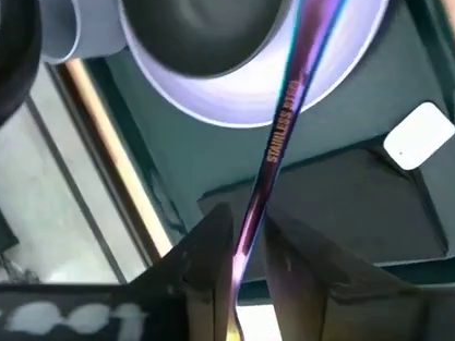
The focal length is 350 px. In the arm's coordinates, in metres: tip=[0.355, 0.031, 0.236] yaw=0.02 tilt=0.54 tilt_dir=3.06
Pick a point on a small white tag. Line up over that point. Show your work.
Small white tag: at (426, 130)
Going straight down, the gripper lands at: (370, 109)
Gap right in the picture ≈ 0.045 m
Gap up in the picture ≈ -0.012 m
Picture right, in the arm's axes = (cos(yaw), sin(yaw)) = (cos(0.02), sin(0.02)) = (1.000, 0.020)
Picture up, in the arm's axes = (-sin(yaw), cos(yaw)) = (-0.020, 1.000)
Move = gap right × picture right + gap up × picture up = 0.045 × (1.000, 0.020) + (-0.012) × (-0.020, 1.000) = (0.045, -0.011) m
Goal = tip + move = (0.355, 0.031) + (0.045, -0.011) = (0.400, 0.020) m
Length of the move = √(0.045² + (-0.011)²) = 0.046 m
Lined up already (within 0.02 m)? 0.046 ≥ 0.02, so no
